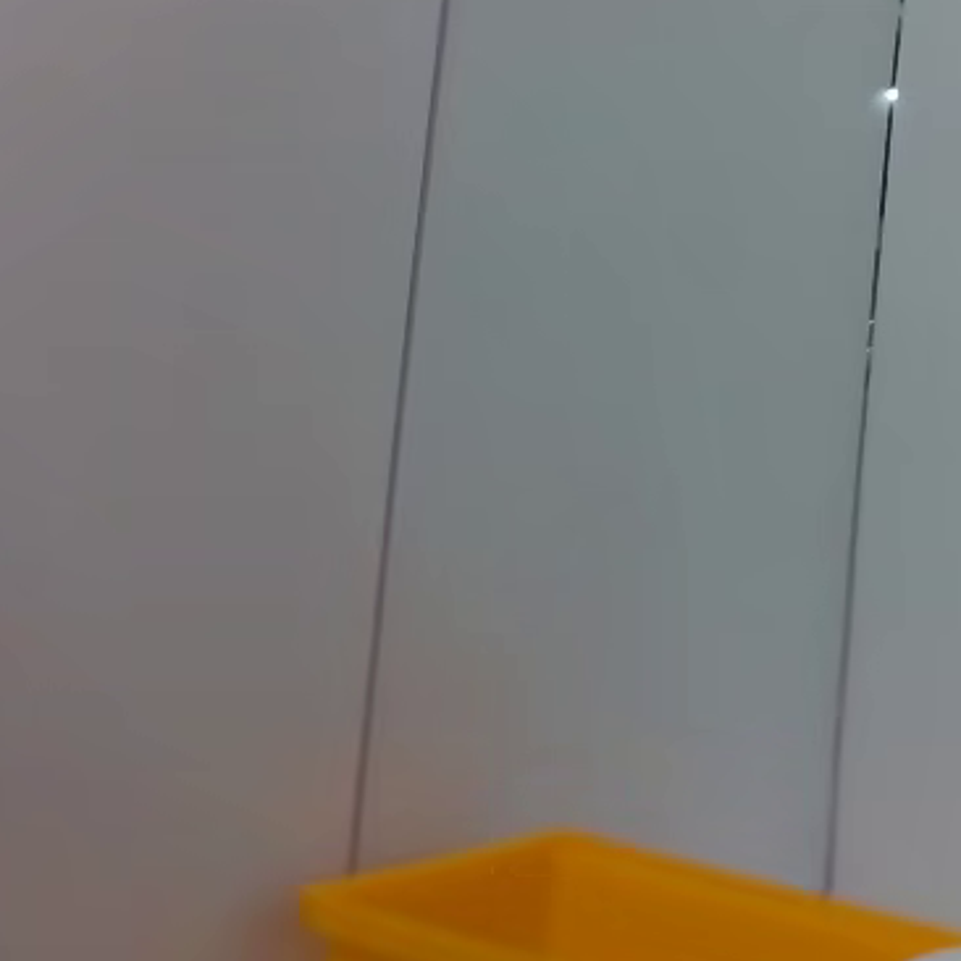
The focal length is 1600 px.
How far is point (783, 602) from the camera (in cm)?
81.4
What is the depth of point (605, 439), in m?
0.67
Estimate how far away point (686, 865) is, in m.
0.57
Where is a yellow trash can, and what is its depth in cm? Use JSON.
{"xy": [584, 891], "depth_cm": 58.9}
